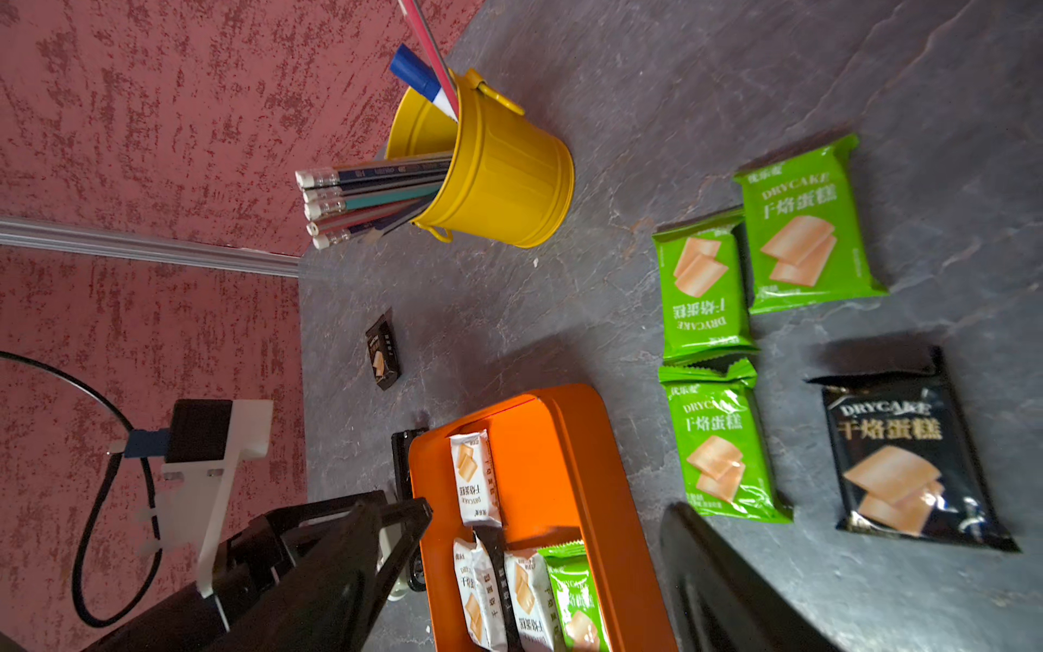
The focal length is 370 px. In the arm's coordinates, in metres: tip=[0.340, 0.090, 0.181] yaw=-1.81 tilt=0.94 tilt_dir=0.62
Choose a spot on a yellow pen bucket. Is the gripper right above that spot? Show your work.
Yellow pen bucket: pixel (505, 195)
Spot straight below the gripper: (717, 438)
Error right in the picture ≈ -0.111 m
Error up in the picture ≈ 0.145 m
Picture right, in the arm's axes = (cos(yaw), sin(yaw)) = (cos(-1.81), sin(-1.81)) = (-0.237, -0.972)
Picture up, in the arm's axes = (-sin(yaw), cos(yaw)) = (0.972, -0.237)
Move = error right × picture right + error up × picture up = -0.111 × (-0.237, -0.972) + 0.145 × (0.972, -0.237) = (0.167, 0.074) m
New position = tip + move = (0.340, 0.090) + (0.167, 0.074) = (0.507, 0.164) m
Length of the move = √(0.167² + 0.074²) = 0.183 m
Lined up (within 0.02 m)? 0.183 ≥ 0.02, so no
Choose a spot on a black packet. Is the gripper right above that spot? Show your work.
Black packet: pixel (892, 408)
Spot straight below the gripper: (717, 438)
Error right in the picture ≈ 0.070 m
Error up in the picture ≈ 0.022 m
Picture right, in the arm's axes = (cos(yaw), sin(yaw)) = (cos(-1.81), sin(-1.81)) = (-0.237, -0.972)
Picture up, in the arm's axes = (-sin(yaw), cos(yaw)) = (0.972, -0.237)
Move = error right × picture right + error up × picture up = 0.070 × (-0.237, -0.972) + 0.022 × (0.972, -0.237) = (0.005, -0.073) m
New position = tip + move = (0.340, 0.090) + (0.005, -0.073) = (0.345, 0.017) m
Length of the move = √(0.005² + (-0.073)²) = 0.073 m
Lined up (within 0.02 m)? 0.073 ≥ 0.02, so no
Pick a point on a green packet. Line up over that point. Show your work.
Green packet: pixel (809, 261)
Spot straight below the gripper: (717, 438)
Error right in the picture ≈ 0.045 m
Error up in the picture ≈ 0.085 m
Picture right, in the arm's axes = (cos(yaw), sin(yaw)) = (cos(-1.81), sin(-1.81)) = (-0.237, -0.972)
Picture up, in the arm's axes = (-sin(yaw), cos(yaw)) = (0.972, -0.237)
Move = error right × picture right + error up × picture up = 0.045 × (-0.237, -0.972) + 0.085 × (0.972, -0.237) = (0.072, -0.064) m
New position = tip + move = (0.340, 0.090) + (0.072, -0.064) = (0.412, 0.026) m
Length of the move = √(0.072² + (-0.064)²) = 0.096 m
Lined up before moving (within 0.02 m)? 0.096 ≥ 0.02, so no
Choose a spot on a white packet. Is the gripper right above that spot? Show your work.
White packet: pixel (472, 460)
Spot straight below the gripper: (717, 438)
Error right in the picture ≈ -0.208 m
Error up in the picture ≈ -0.049 m
Picture right, in the arm's axes = (cos(yaw), sin(yaw)) = (cos(-1.81), sin(-1.81)) = (-0.237, -0.972)
Picture up, in the arm's axes = (-sin(yaw), cos(yaw)) = (0.972, -0.237)
Move = error right × picture right + error up × picture up = -0.208 × (-0.237, -0.972) + (-0.049) × (0.972, -0.237) = (0.002, 0.214) m
New position = tip + move = (0.340, 0.090) + (0.002, 0.214) = (0.342, 0.304) m
Length of the move = √(0.002² + 0.214²) = 0.214 m
Lined up (within 0.02 m)? 0.214 ≥ 0.02, so no
